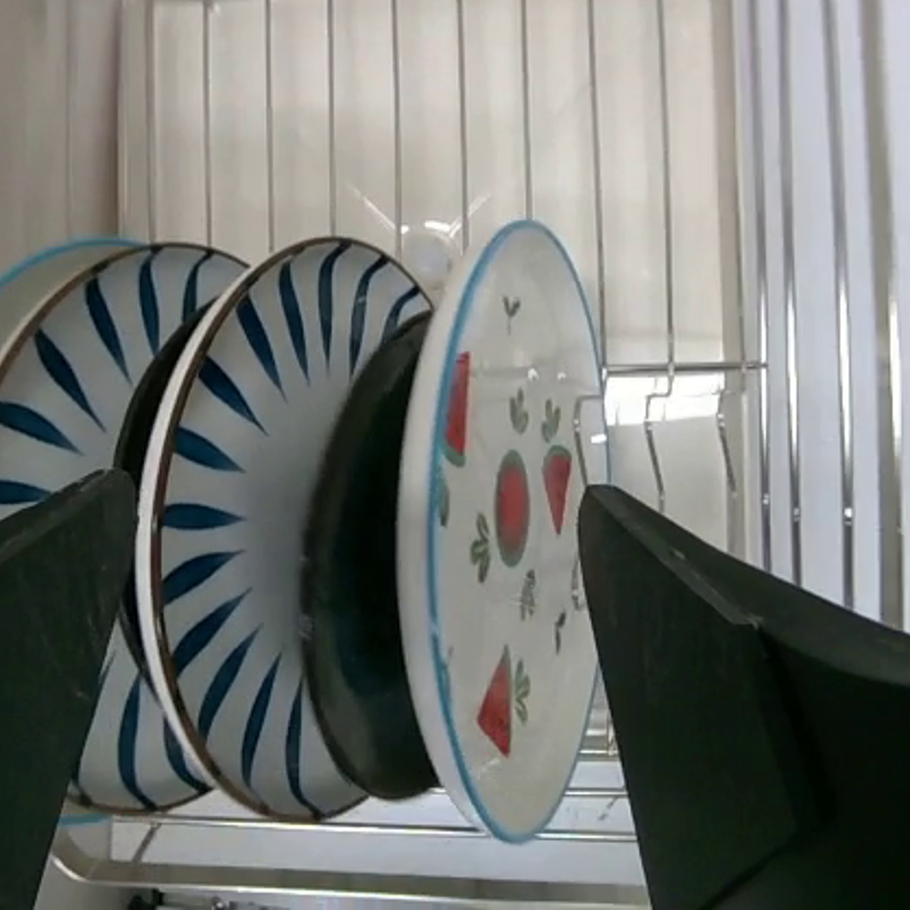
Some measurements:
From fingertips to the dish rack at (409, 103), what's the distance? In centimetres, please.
about 31.3 cm
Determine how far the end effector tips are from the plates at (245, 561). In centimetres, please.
about 13.4 cm
